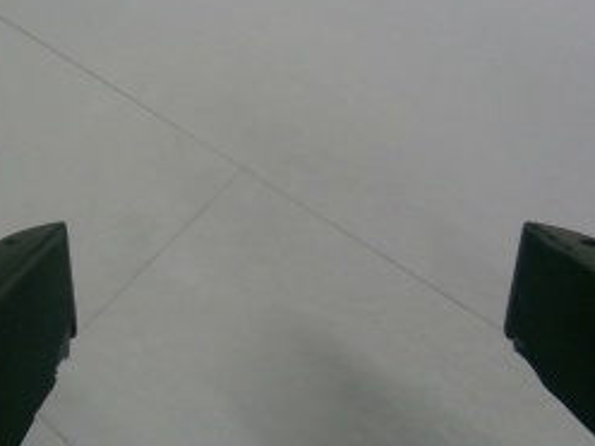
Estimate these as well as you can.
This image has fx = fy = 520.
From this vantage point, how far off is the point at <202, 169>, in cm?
16.8 cm
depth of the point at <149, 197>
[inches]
6.3 in
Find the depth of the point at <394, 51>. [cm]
20.6 cm
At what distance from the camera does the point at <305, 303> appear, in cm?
14.7 cm
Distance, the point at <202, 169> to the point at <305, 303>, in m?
0.056 m
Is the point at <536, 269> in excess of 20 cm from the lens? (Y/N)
N
